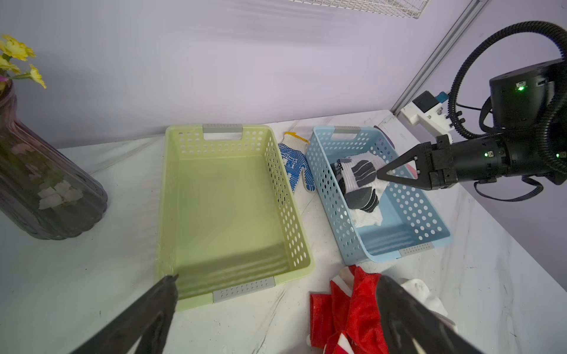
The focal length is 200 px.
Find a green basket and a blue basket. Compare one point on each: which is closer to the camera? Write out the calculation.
Green basket: pixel (233, 244), depth ≈ 35.8 cm
Blue basket: pixel (404, 236), depth ≈ 45.6 cm
Depths: 35.8 < 45.6
Closer: green basket
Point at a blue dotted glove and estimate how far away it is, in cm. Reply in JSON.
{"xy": [294, 144], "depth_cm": 53.3}
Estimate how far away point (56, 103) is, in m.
0.364
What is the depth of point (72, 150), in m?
0.394
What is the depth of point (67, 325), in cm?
25.8
